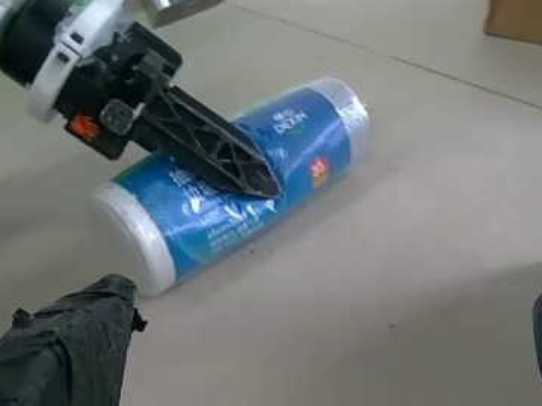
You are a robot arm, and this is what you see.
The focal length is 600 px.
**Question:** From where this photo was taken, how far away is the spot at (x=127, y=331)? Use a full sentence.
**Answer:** From where the picture was taken, the spot at (x=127, y=331) is about 3.9 inches away.

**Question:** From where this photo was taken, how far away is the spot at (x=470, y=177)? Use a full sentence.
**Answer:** From where the picture was taken, the spot at (x=470, y=177) is about 12.8 inches away.

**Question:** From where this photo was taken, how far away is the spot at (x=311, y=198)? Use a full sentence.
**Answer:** From where the picture was taken, the spot at (x=311, y=198) is about 12.8 inches away.

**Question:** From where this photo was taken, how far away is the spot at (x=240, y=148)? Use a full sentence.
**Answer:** From where the picture was taken, the spot at (x=240, y=148) is about 10.9 inches away.

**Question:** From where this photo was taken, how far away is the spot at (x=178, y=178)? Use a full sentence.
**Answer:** From where the picture was taken, the spot at (x=178, y=178) is about 10.7 inches away.

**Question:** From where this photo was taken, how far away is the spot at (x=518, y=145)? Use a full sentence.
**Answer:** From where the picture was taken, the spot at (x=518, y=145) is about 13.5 inches away.

